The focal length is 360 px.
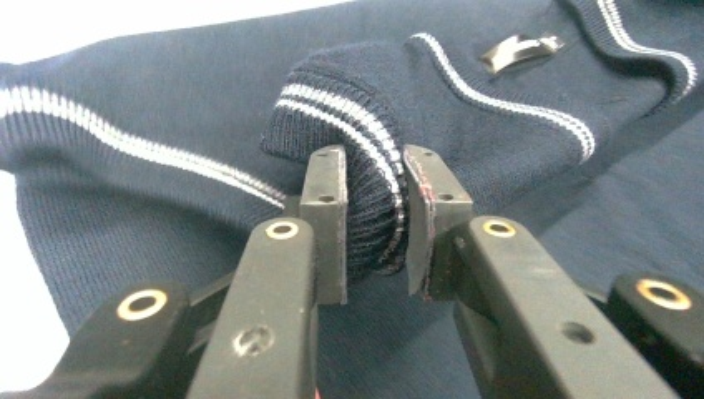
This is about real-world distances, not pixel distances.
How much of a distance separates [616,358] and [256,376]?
4.9 centimetres

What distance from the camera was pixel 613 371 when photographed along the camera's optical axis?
0.05 metres

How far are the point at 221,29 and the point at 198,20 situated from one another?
0.160 ft

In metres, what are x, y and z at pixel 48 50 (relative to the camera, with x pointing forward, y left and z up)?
(0.189, 0.160, 0.078)

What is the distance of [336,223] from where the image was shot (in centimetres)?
8.7

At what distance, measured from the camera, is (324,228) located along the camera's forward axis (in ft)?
0.28

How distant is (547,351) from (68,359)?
0.07 m

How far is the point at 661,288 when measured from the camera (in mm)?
65

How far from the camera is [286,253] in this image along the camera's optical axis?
2.79 inches

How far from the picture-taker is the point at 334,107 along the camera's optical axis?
11.9 centimetres

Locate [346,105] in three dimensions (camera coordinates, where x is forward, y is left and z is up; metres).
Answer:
(0.119, 0.001, 0.031)

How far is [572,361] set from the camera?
4.9 centimetres

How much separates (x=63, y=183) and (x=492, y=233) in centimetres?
15.9

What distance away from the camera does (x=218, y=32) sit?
0.19m
